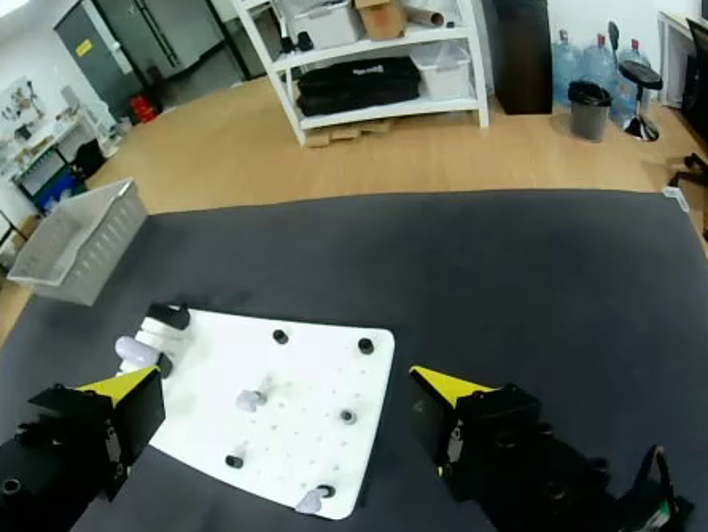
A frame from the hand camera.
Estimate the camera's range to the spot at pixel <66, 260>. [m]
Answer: 0.55
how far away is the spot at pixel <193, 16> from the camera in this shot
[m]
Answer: 2.69
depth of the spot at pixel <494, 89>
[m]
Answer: 1.87
